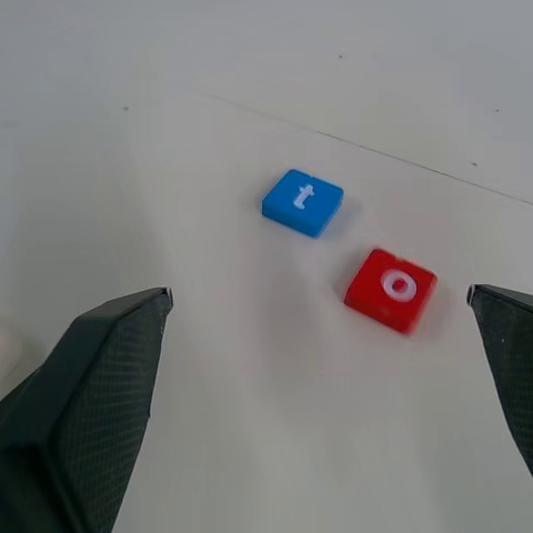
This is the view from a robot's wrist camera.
Does the red block at 391,289 measure wider than 20 millimeters? yes
With the wrist camera held in place, toward which side should the red block at 391,289 be moved to centre it horizontally in the image? left
